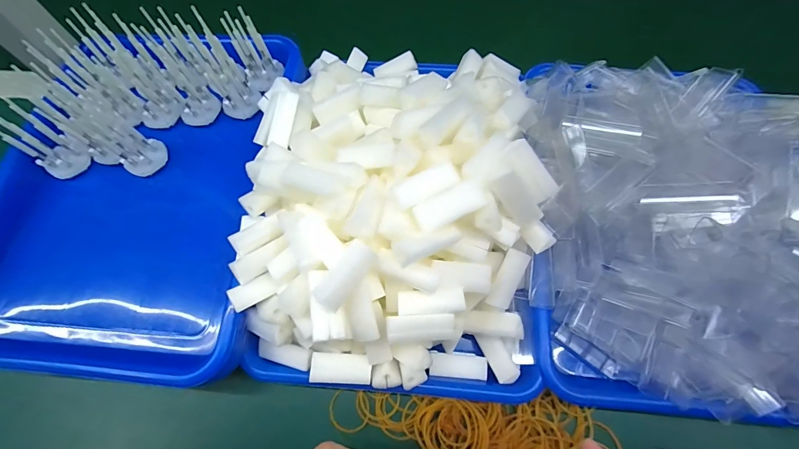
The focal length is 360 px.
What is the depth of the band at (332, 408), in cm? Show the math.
Opposite edges: (341, 390), (341, 431)
True size ≈ 3.4 cm
Size in pixels = 431 − 390 = 41 px
Distance = focal length × true size / size in pixels = 360 × 3.4 / 41 = 29.9 cm
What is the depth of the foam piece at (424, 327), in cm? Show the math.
Opposite edges: (386, 330), (454, 327)
True size ≈ 4.6 cm
Size in pixels = √((454 − 386)² + (330 − 327)²) = 68 px
Distance = focal length × true size / size in pixels = 360 × 4.6 / 68 = 24.4 cm
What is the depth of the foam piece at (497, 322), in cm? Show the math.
Opposite edges: (464, 321), (523, 326)
True size ≈ 4.8 cm
Size in pixels = √((523 − 464)² + (326 − 321)²) = 59 px
Distance = focal length × true size / size in pixels = 360 × 4.8 / 59 = 29.3 cm
